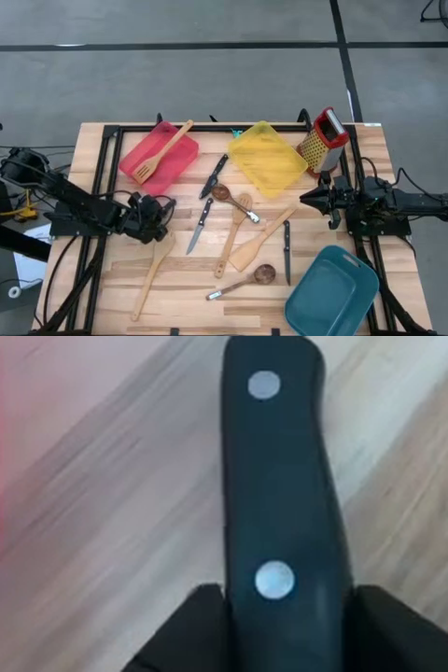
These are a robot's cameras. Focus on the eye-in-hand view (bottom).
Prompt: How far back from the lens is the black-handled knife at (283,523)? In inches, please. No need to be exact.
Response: 4in

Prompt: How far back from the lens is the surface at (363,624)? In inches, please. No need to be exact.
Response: 4in

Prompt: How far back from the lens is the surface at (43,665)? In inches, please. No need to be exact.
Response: 4in

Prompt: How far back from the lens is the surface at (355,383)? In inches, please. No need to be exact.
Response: 5in

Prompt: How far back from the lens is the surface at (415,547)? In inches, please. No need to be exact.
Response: 5in

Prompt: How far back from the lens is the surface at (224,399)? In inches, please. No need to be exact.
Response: 4in

